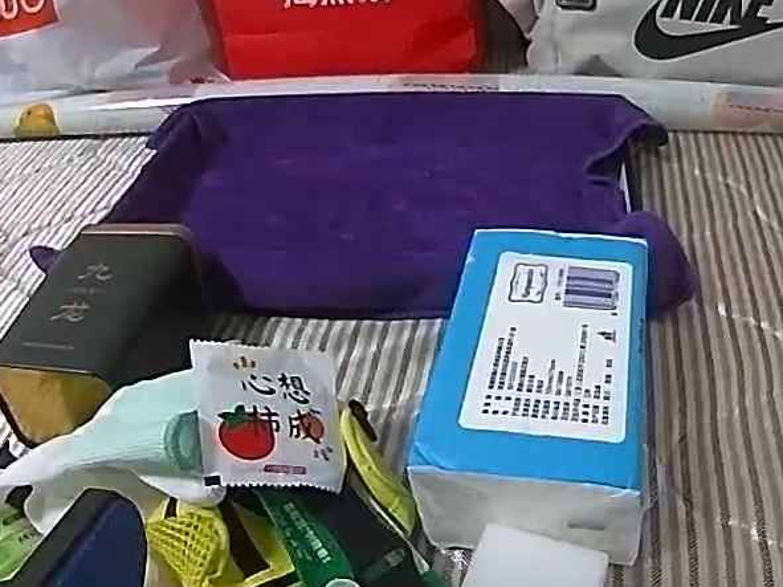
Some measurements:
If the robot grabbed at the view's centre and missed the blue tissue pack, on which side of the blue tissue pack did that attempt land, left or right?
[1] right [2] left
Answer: [2]
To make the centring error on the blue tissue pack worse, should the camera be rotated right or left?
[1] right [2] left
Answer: [2]
